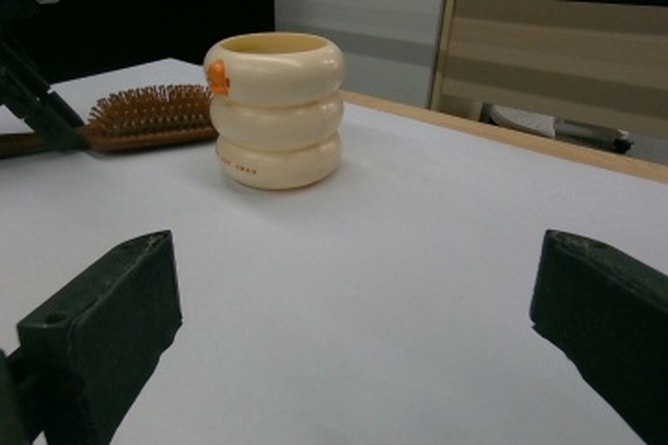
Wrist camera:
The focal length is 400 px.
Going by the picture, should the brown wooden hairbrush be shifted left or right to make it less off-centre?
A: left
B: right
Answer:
B
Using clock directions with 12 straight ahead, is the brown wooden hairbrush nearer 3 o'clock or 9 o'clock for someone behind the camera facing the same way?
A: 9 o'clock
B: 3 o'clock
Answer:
A
